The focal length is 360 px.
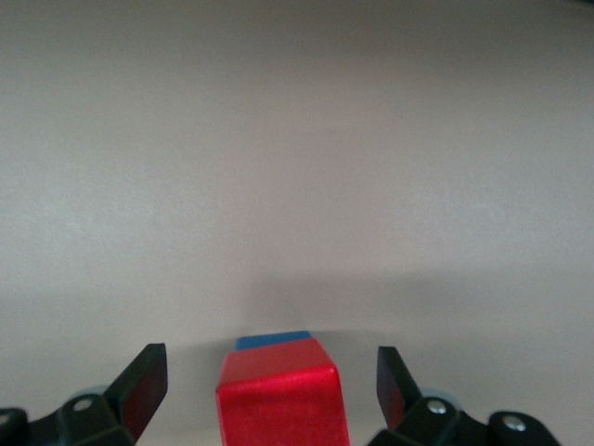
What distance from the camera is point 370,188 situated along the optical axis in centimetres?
25.1

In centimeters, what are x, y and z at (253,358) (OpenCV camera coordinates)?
(-2.3, 6.9, 18.4)

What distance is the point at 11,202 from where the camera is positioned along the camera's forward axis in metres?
0.227

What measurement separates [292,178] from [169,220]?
0.284 feet

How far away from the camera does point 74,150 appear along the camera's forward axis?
23.3 cm

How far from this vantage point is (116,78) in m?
0.238

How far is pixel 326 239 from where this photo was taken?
0.245m

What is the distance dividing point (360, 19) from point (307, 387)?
24.6cm

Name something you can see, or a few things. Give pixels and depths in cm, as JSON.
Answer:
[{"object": "red block", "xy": [281, 400], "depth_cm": 14.4}, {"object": "blue cube", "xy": [273, 340], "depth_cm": 22.3}]

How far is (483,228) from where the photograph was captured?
0.845 ft

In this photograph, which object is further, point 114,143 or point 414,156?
point 414,156

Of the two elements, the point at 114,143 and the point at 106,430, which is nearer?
the point at 106,430

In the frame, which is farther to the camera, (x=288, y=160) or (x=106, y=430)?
(x=288, y=160)

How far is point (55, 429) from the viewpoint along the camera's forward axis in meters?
0.099

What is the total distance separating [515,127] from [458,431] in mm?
242

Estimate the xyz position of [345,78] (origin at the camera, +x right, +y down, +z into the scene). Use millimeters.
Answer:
(33, -104, 255)

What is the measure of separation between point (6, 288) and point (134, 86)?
152 millimetres

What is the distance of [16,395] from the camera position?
0.719 ft
